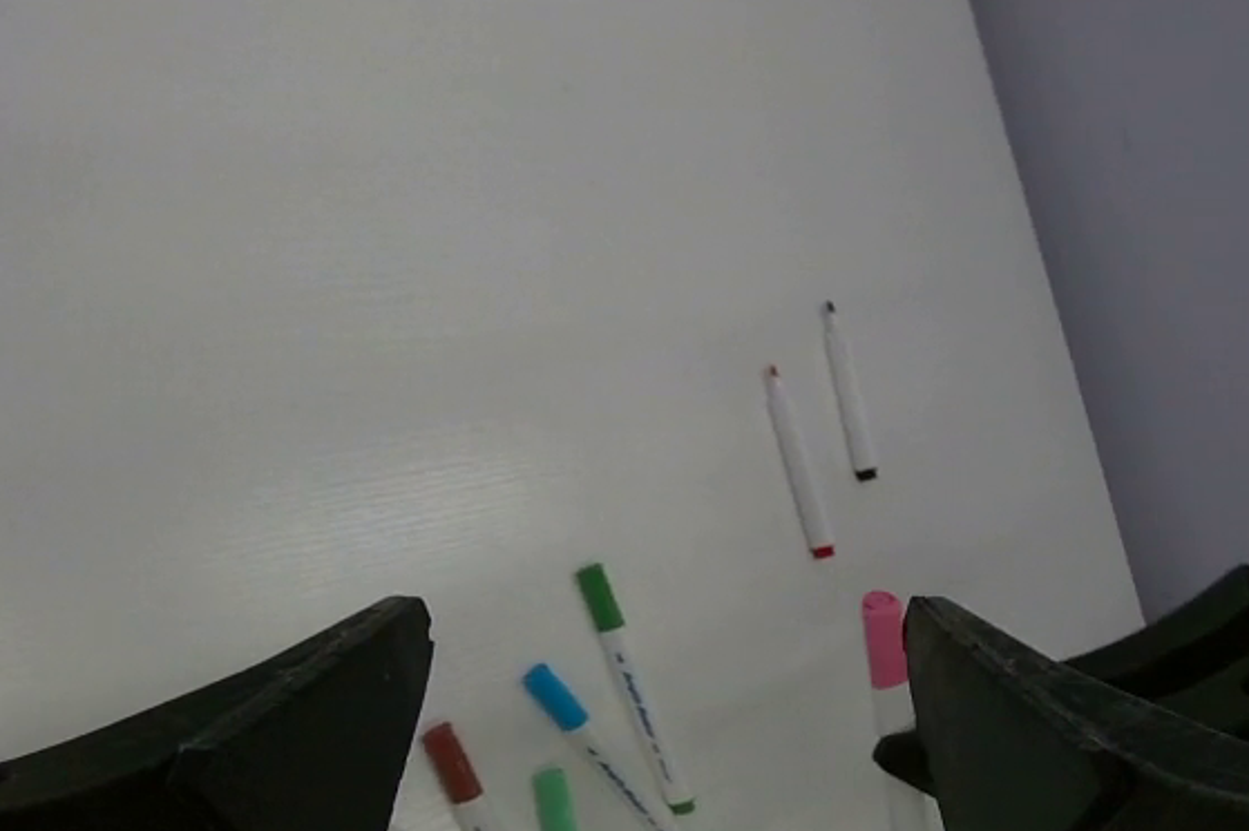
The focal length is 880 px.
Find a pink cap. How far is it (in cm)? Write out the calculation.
Location: (879, 604)
Endpoints: (880, 592), (888, 686)
Size in pixels = √((888 − 880)² + (686 − 592)²) = 94 px
Real size ≈ 2.9 cm
Distance from the camera = focal length × real size / size in pixels = 880 × 2.9 / 94 = 27.1 cm
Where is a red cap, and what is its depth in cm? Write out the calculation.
Location: (447, 753)
Endpoints: (432, 727), (469, 801)
Size in pixels = √((469 − 432)² + (801 − 727)²) = 83 px
Real size ≈ 3.2 cm
Distance from the camera = focal length × real size / size in pixels = 880 × 3.2 / 83 = 33.9 cm
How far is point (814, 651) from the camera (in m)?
0.479
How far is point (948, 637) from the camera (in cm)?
12.5
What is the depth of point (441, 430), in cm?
36.2
